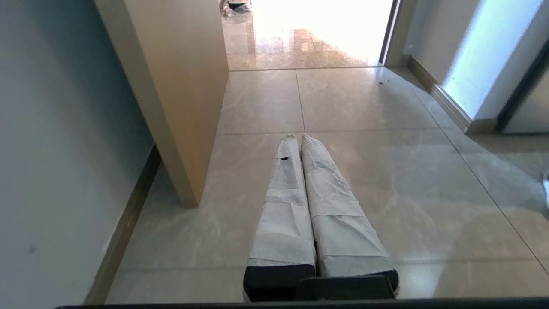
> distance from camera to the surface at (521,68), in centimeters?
103.1 centimeters from the camera.
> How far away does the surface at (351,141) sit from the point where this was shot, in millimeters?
About 1200 millimeters.
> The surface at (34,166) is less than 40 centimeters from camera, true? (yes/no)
no
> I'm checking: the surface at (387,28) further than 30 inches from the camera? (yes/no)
yes
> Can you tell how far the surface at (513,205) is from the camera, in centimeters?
Its depth is about 94.0 centimeters.
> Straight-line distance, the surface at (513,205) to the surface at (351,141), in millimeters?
Just about 593 millimeters.
